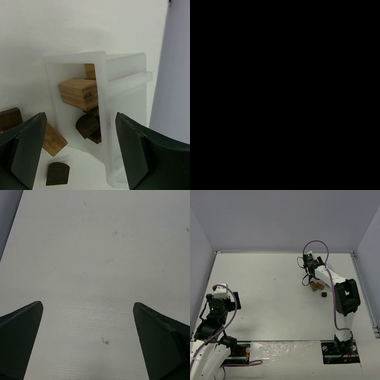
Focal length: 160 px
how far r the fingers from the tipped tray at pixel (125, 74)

0.065 m

